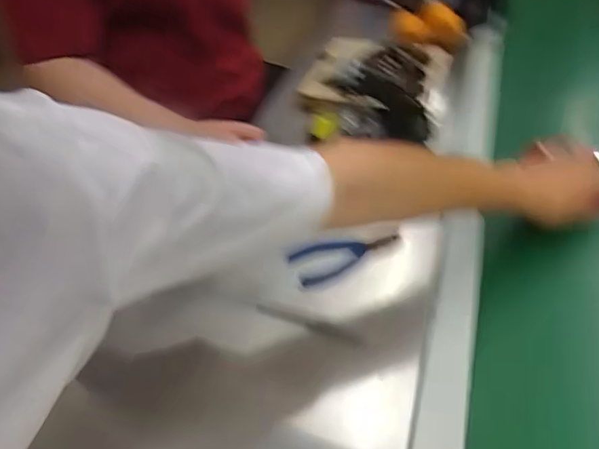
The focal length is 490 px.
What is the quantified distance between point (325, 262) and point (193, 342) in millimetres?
165

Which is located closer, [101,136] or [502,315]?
[101,136]

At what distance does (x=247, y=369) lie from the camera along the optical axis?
523mm

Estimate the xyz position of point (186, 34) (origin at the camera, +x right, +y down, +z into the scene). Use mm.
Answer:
(-209, -353, 896)

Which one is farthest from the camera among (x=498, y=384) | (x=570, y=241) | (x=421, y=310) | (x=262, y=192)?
(x=498, y=384)

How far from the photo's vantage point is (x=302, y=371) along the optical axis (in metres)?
0.521

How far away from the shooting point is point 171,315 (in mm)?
506

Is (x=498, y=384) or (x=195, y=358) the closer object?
(x=195, y=358)

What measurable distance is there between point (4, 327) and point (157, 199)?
9.9 centimetres

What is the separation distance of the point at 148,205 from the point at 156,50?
78.6cm

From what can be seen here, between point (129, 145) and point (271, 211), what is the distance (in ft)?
0.319

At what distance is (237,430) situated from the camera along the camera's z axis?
0.523 metres

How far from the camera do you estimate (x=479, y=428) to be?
3.106 ft

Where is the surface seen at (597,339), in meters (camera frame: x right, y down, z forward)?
(0.533, 0.206, 0.872)

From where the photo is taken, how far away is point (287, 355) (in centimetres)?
51.8

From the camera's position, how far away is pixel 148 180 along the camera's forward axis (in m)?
0.271

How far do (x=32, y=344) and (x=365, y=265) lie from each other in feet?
1.094

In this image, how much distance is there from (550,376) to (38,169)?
3.123 ft

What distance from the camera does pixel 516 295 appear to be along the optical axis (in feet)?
2.980

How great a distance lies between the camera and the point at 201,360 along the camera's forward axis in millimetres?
521

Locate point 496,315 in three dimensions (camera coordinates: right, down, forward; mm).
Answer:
(378, 174, 933)

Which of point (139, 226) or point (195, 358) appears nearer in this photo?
point (139, 226)

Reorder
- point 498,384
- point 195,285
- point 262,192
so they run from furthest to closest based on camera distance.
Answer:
point 498,384 → point 195,285 → point 262,192
